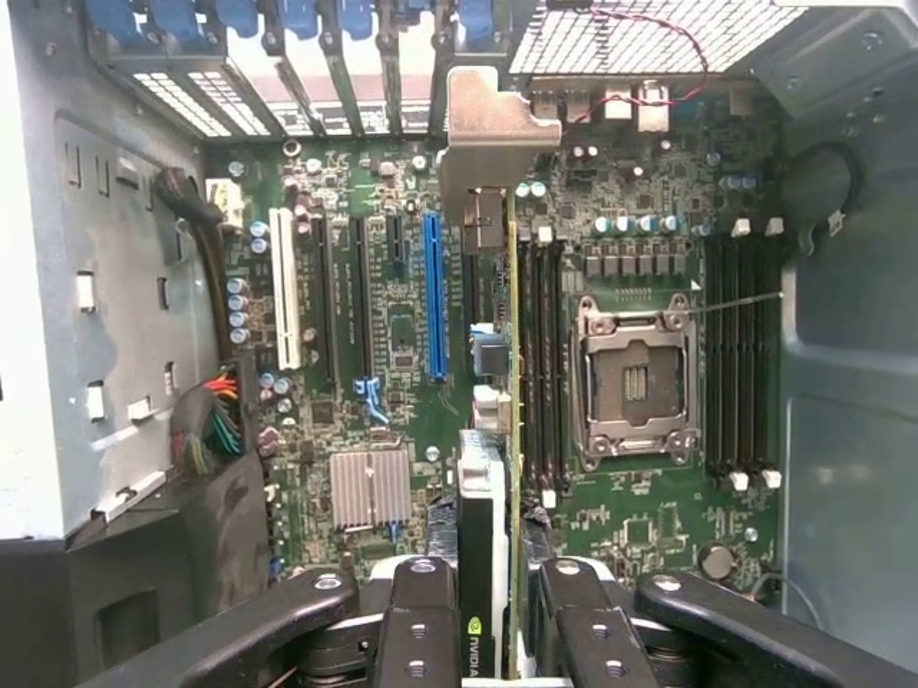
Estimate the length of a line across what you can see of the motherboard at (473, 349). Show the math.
Actual span ≈ 30.3 cm
Endpoints: (256, 356), (775, 341)
Span in the image = √((775 − 256)² + (356 − 341)²) = 519 px
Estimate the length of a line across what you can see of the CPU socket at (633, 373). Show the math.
Actual span ≈ 8.4 cm
Endpoints: (632, 313), (636, 455)
Span in the image = √((636 − 632)² + (455 − 313)²) = 142 px
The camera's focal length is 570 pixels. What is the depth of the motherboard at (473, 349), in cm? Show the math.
Distance = focal length × actual span / span in the image = 570 × 30.3 / 519 = 33.3 cm
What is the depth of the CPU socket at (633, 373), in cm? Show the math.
Distance = focal length × actual span / span in the image = 570 × 8.4 / 142 = 33.7 cm
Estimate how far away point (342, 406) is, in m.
0.32
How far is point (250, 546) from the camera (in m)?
0.27
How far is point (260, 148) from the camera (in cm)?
30.7
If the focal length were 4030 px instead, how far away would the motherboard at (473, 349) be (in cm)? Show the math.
Distance = focal length × actual span / span in the image = 4030 × 30.3 / 519 = 235.3 cm
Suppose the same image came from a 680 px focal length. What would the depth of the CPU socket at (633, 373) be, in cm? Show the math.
Distance = focal length × actual span / span in the image = 680 × 8.4 / 142 = 40.2 cm
